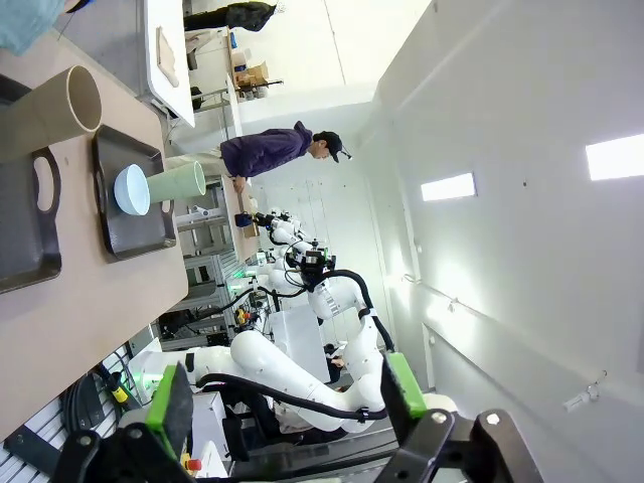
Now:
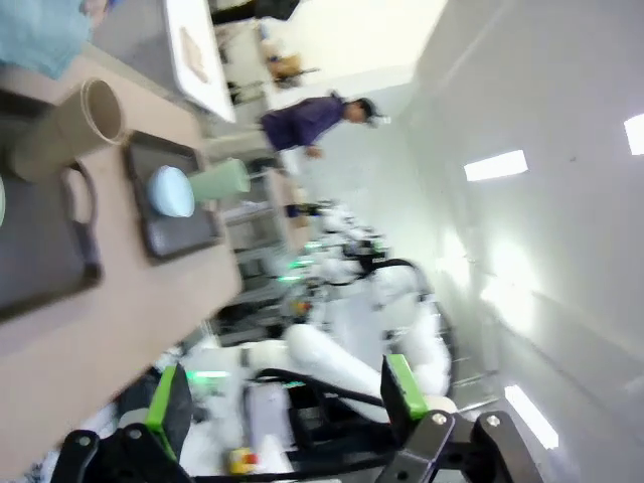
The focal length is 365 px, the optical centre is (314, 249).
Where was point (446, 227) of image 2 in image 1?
[393, 246]
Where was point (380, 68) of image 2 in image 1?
[341, 85]
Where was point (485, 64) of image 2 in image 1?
[446, 90]
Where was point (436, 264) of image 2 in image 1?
[383, 280]
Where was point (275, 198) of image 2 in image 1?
[226, 206]
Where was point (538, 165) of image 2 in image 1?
[490, 188]
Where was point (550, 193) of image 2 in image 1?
[500, 218]
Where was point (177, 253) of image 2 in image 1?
[131, 252]
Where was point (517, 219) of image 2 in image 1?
[465, 242]
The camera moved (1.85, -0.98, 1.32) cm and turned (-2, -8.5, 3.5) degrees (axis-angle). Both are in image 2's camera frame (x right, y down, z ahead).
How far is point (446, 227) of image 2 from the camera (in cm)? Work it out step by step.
Match in image 1: (393, 246)
Lens distortion: small
Without the rotation = (393, 246) rotated by (2, 8.5, -3.5) degrees = (451, 226)
Parallax in x = 451 - 446 = 5 px, too small to triangulate
Estimated depth ~ 475.5 cm
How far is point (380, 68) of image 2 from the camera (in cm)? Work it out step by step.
Match in image 1: (341, 85)
Lens distortion: too large to triangulate
Estimated depth ~ 456.2 cm
